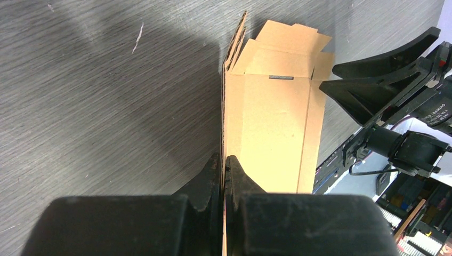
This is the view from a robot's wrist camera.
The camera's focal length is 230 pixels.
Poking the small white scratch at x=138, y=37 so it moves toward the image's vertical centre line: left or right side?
Left
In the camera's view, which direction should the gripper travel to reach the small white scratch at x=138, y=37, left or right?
Left
